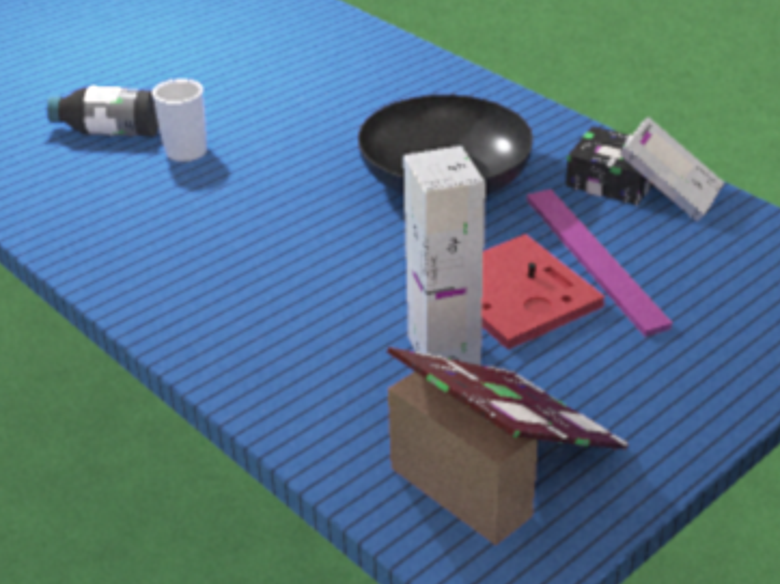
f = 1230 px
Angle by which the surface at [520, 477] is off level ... 90°
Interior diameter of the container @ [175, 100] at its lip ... 4.7 cm
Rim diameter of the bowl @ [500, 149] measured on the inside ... 18.1 cm
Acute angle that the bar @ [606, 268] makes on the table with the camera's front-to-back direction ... 20°
